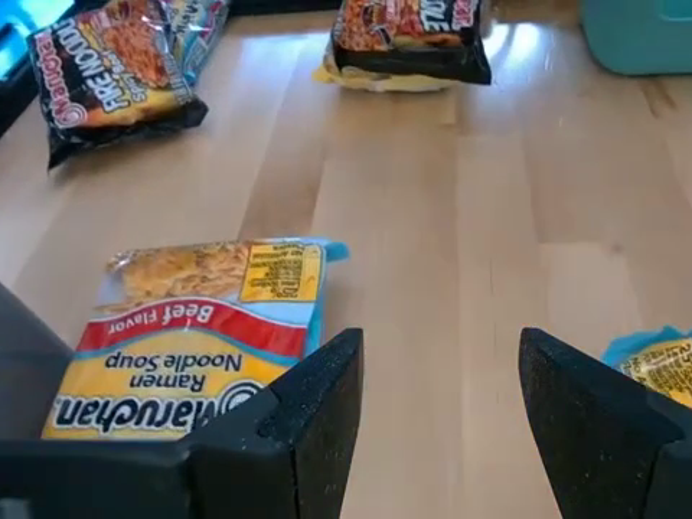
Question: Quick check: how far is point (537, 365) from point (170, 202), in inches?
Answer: Straight line: 12.1 in.

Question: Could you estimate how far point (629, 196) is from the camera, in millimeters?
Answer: 275 mm or so.

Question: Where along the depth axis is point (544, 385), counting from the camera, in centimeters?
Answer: 8.6 cm from the camera.

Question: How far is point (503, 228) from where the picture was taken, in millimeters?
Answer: The depth is 278 mm.

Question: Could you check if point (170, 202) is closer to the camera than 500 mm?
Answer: yep

